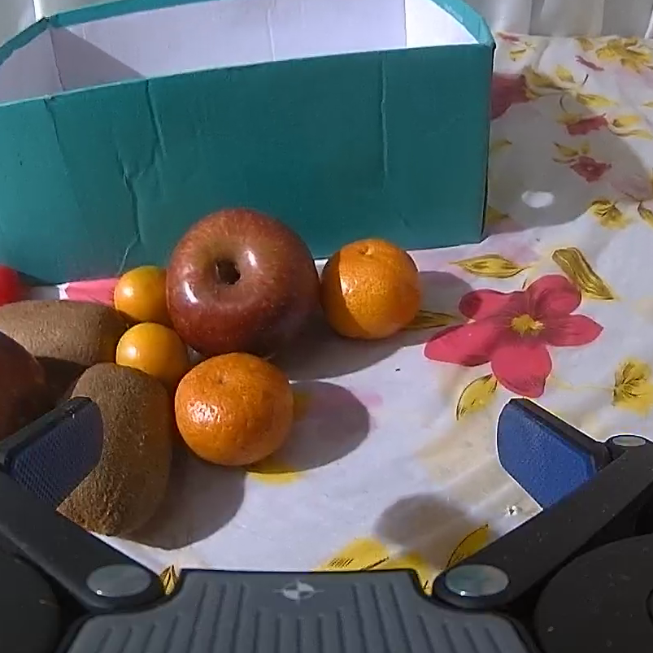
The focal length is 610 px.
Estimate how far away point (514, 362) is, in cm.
24.7
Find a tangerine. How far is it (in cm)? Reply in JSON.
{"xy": [151, 346], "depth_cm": 24.1}
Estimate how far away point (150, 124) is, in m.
0.265
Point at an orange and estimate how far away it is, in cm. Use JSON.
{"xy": [232, 405], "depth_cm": 20.4}
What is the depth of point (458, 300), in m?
0.282
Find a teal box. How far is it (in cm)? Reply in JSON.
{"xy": [328, 104], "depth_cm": 26.5}
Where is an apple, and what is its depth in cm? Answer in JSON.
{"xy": [241, 276], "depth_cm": 24.1}
